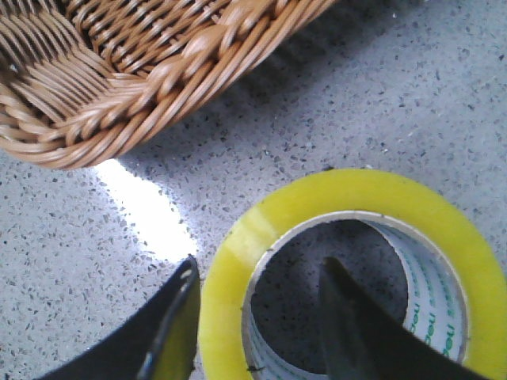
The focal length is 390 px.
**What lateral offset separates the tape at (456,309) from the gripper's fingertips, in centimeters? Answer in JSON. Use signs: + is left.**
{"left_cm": -7.3}

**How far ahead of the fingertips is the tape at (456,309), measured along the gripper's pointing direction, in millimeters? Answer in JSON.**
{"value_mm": 19}

